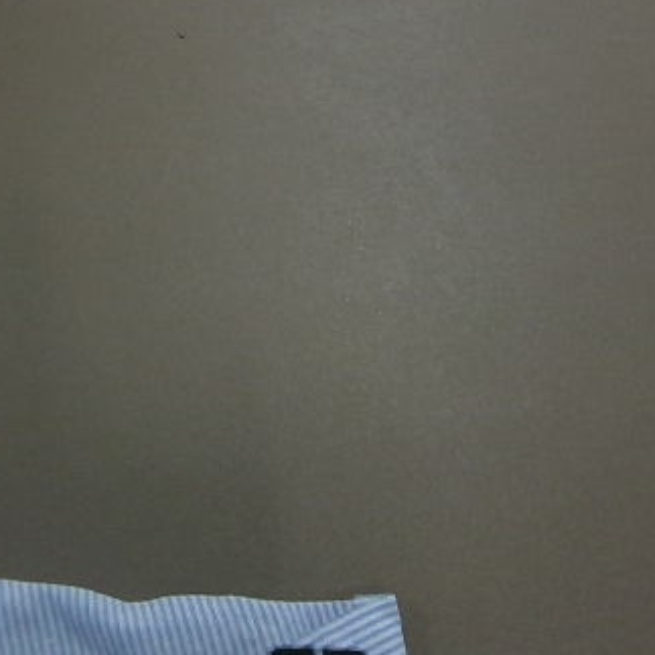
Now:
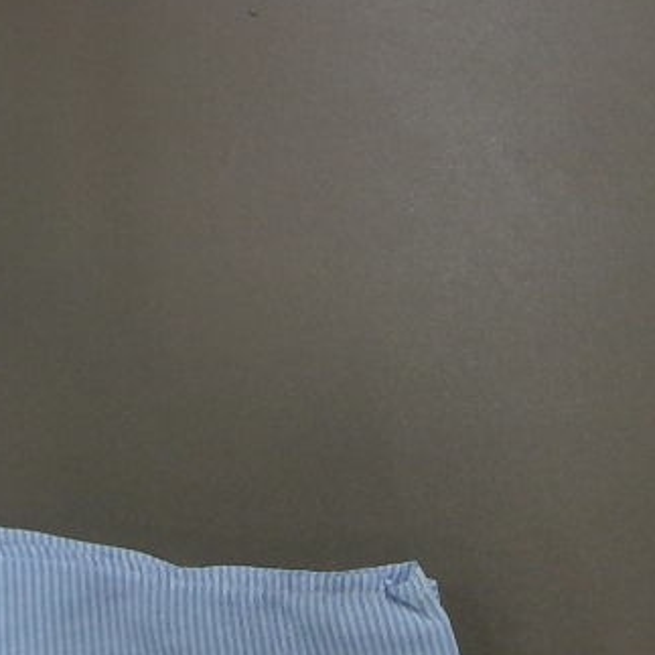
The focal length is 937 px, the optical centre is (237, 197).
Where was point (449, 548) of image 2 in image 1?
[406, 561]
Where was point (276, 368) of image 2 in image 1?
[219, 385]
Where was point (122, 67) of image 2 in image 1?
[48, 90]
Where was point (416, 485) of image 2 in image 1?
[369, 498]
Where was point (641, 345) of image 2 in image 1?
[583, 345]
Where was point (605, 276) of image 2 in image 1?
[543, 280]
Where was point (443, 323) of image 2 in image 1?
[386, 332]
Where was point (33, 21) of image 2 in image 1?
out of view
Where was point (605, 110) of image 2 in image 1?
[531, 121]
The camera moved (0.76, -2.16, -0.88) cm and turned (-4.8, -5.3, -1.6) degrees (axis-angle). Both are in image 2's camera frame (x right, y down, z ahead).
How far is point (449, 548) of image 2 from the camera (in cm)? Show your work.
Same point in image 1: (406, 561)
Lens distortion: small
Without the rotation = (406, 561) rotated by (4.8, 5.3, 1.6) degrees = (482, 485)
Disparity in y = 485 - 548 = -63 px
Pixels from centre = 485 - 197 = 288 px
Depth = (focal length * move down - pixels from centre * move ahead) / disparity = (937 * (-2.16) - 288 * (-0.88)) / (-63) = (-2023.92 - (-253.44)) / (-63) = -1770.48 / (-63) = 28.1 cm
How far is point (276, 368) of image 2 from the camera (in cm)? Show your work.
Same point in image 1: (219, 385)
Lens distortion: small
Without the rotation = (219, 385) rotated by (4.8, 5.3, 1.6) degrees = (301, 305)
Disparity in y = 305 - 368 = -63 px
Pixels from centre = 305 - 197 = 108 px
Depth = (focal length * move down - pixels from centre * move ahead) / disparity = (937 * (-2.16) - 108 * (-0.88)) / (-63) = (-2023.92 - (-95.04)) / (-63) = -1928.88 / (-63) = 30.6 cm
